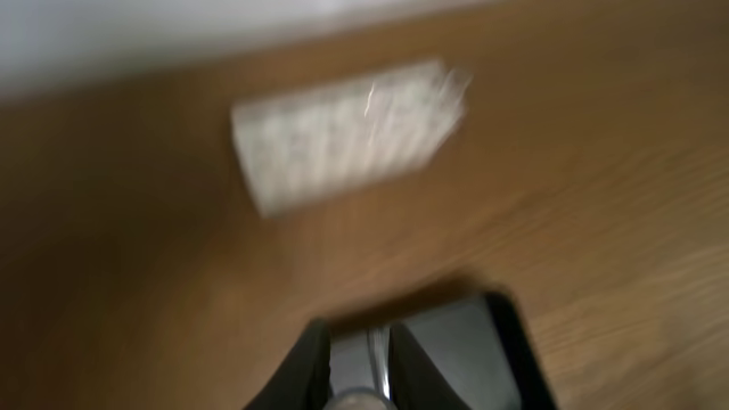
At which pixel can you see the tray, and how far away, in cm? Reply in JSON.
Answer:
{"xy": [463, 349], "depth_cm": 33.7}

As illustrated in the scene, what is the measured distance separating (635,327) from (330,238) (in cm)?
31.9

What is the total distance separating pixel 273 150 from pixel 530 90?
310 mm

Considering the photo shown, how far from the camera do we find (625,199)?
40.2 cm

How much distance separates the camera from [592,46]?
444mm

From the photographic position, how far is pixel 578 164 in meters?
0.403

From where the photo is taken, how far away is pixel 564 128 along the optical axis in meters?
0.411

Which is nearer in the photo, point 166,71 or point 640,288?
point 166,71

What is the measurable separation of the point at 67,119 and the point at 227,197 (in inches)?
6.33

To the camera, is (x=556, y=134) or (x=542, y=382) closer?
(x=542, y=382)

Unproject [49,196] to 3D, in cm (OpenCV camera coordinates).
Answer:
(-26.5, -0.8, 31.6)

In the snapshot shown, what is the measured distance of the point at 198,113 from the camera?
0.352 metres

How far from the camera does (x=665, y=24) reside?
18.48 inches

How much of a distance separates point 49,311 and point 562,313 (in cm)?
45.6

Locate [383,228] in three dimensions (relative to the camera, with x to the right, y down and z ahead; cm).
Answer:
(2.6, 2.1, 35.4)

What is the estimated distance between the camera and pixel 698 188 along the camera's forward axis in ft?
1.376

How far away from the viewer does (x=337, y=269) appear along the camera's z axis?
0.338 meters
